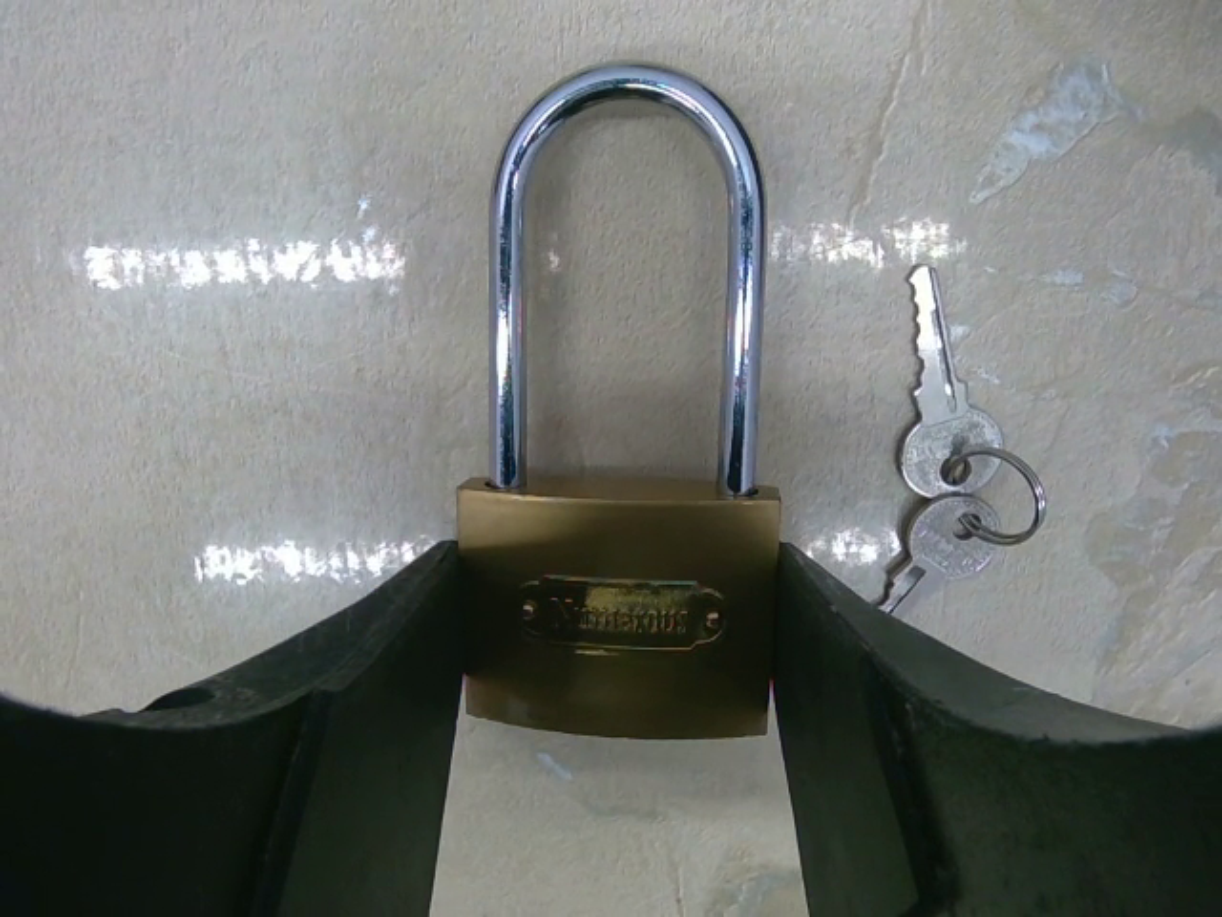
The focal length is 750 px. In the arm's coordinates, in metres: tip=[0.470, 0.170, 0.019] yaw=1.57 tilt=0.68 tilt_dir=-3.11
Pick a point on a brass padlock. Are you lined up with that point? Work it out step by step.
Brass padlock: at (621, 597)
Spot straight below the gripper: (619, 560)
Offset right in the picture ~ 0.001 m
Offset up in the picture ~ -0.001 m
Picture right, in the arm's axes = (cos(yaw), sin(yaw)) = (cos(1.57), sin(1.57)) = (0.001, 1.000)
Picture up, in the arm's axes = (-sin(yaw), cos(yaw)) = (-1.000, 0.001)
Move = offset right * picture right + offset up * picture up = 0.001 * (0.001, 1.000) + (-0.001) * (-1.000, 0.001) = (0.001, 0.001) m
Goal = tip + move = (0.470, 0.170) + (0.001, 0.001) = (0.471, 0.171) m
Distance to move = sqrt(0.001**2 + 0.001**2) = 0.001 m
Lined up (within 0.02 m)? 0.001 < 0.02, so yes
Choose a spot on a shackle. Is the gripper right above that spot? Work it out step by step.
Shackle: at (621, 81)
Spot straight below the gripper: (619, 560)
Offset right in the picture ~ 0.000 m
Offset up in the picture ~ 0.085 m
Picture right, in the arm's axes = (cos(yaw), sin(yaw)) = (cos(1.57), sin(1.57)) = (0.001, 1.000)
Picture up, in the arm's axes = (-sin(yaw), cos(yaw)) = (-1.000, 0.001)
Move = offset right * picture right + offset up * picture up = 0.000 * (0.001, 1.000) + 0.085 * (-1.000, 0.001) = (-0.085, 0.000) m
Goal = tip + move = (0.470, 0.170) + (-0.085, 0.000) = (0.385, 0.170) m
Distance to move = sqrt((-0.085)**2 + 0.000**2) = 0.085 m
Lined up (within 0.02 m)? 0.085 >= 0.02, so no
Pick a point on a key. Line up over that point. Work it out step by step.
Key: at (944, 554)
Spot straight below the gripper: (619, 560)
Offset right in the picture ~ 0.065 m
Offset up in the picture ~ 0.000 m
Picture right, in the arm's axes = (cos(yaw), sin(yaw)) = (cos(1.57), sin(1.57)) = (0.001, 1.000)
Picture up, in the arm's axes = (-sin(yaw), cos(yaw)) = (-1.000, 0.001)
Move = offset right * picture right + offset up * picture up = 0.065 * (0.001, 1.000) + 0.000 * (-1.000, 0.001) = (0.000, 0.065) m
Goal = tip + move = (0.470, 0.170) + (0.000, 0.065) = (0.470, 0.235) m
Distance to move = sqrt(0.000**2 + 0.065**2) = 0.065 m
Lined up before the move (within 0.02 m)? 0.065 >= 0.02, so no
